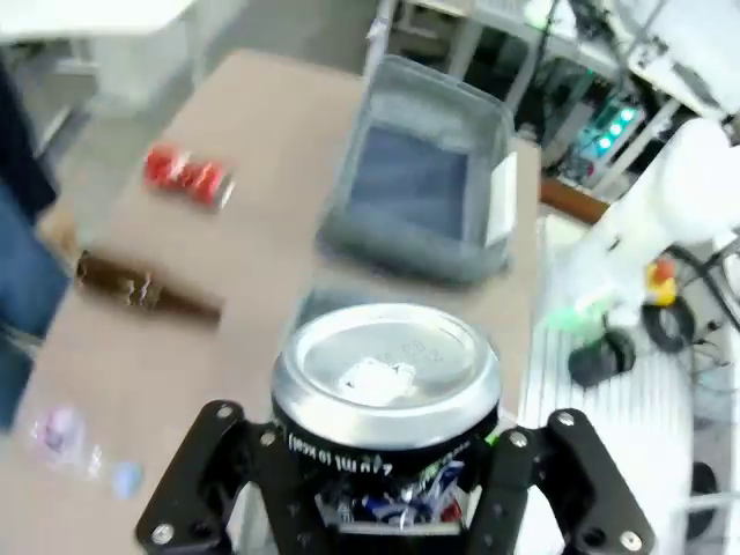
Find the depth of the red can located at (186, 176). Reply in plain English. The distance between the lens and the red can located at (186, 176) is 0.459 m.
Distance of pixel (275, 343) from the lens? Reply in plain English. The estimated depth of pixel (275, 343) from the camera is 0.425 m.
Give the 3D distance separating the red can located at (186, 176) and the dark blue can located at (387, 375). Reply in plain English. Between the red can located at (186, 176) and the dark blue can located at (387, 375), the distance is 0.450 m.
